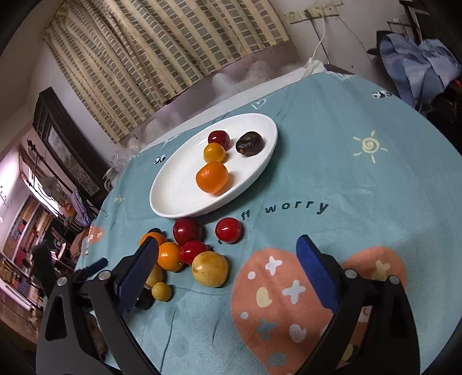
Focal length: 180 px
**Question:** I'm wondering whether the small orange fruit at 212,177 is less wide than 3 in. Return a boolean.
**Answer:** true

**Question:** Please report the distance between the lens and the cloth at 352,177. Report lengths in inches. Reply in plain English.
**Answer:** 5.9 in.

